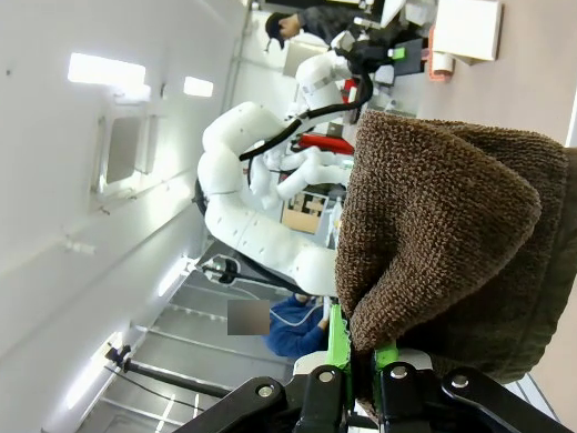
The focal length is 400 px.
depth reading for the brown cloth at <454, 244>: 0.3 feet.
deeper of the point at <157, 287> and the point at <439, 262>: The point at <157, 287>.
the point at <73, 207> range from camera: 8.4 feet.
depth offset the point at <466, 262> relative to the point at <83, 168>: -8.2 feet.
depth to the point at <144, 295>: 13.9 feet.
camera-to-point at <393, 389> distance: 0.3 feet.
